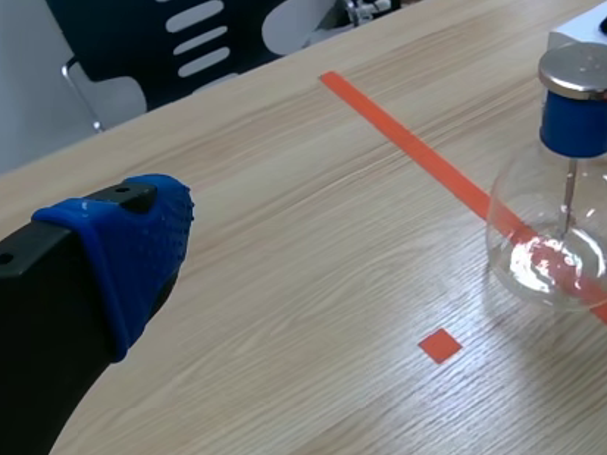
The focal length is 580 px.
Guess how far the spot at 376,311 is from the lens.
37.9 centimeters
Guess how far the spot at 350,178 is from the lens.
47.4 centimeters
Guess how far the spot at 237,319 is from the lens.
39.7 centimeters
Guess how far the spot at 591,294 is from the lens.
32.5 centimeters
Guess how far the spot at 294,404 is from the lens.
34.6 centimeters
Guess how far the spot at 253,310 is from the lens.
39.9 centimeters
